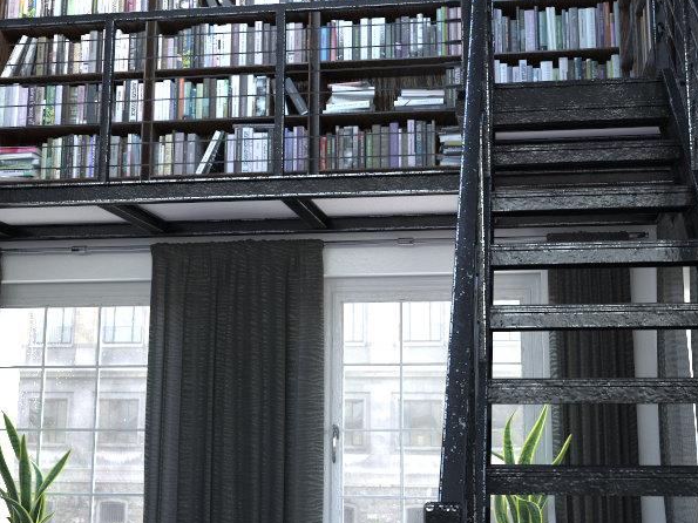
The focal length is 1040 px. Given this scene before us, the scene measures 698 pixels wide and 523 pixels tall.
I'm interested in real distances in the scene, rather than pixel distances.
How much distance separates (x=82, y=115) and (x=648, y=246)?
151 inches

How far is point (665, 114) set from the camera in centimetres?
315

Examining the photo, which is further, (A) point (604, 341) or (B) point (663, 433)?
(A) point (604, 341)

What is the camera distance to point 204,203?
204 inches

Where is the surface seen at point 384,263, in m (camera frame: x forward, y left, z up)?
(5.48, -0.19, -0.01)

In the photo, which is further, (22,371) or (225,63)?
(22,371)

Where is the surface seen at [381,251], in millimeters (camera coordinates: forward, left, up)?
(5493, -174, 54)

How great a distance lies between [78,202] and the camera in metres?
4.79

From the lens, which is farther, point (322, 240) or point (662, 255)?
point (322, 240)

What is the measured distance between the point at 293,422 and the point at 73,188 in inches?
63.9

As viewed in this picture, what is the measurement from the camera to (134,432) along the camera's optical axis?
5723mm

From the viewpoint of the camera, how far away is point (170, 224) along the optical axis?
5657 millimetres

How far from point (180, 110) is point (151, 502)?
6.71 ft

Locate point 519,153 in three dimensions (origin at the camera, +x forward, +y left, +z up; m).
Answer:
(3.02, -0.50, 0.32)

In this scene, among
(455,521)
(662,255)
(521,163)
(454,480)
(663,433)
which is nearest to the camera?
(455,521)

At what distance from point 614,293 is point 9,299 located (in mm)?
3326

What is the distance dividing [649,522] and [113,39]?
3.47m

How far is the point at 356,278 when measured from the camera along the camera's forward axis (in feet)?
18.5

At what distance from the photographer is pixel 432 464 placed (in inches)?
214

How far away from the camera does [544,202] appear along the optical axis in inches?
110

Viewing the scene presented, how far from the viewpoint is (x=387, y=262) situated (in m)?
5.48

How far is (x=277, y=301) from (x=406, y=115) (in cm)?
117

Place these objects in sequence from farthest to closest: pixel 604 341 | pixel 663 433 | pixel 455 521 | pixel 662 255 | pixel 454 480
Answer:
pixel 604 341, pixel 663 433, pixel 662 255, pixel 454 480, pixel 455 521
